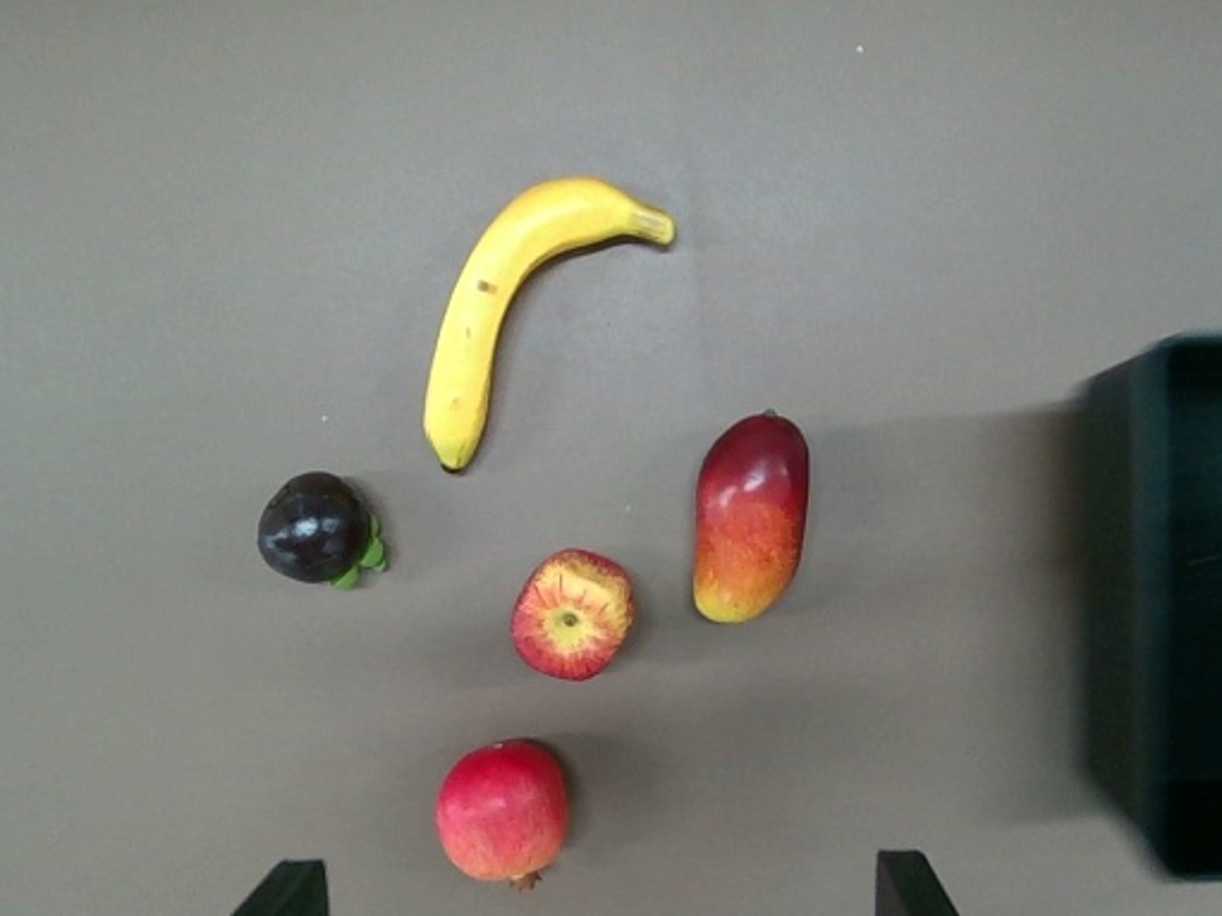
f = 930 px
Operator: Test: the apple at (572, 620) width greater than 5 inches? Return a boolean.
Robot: false
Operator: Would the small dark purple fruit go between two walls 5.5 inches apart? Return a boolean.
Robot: true
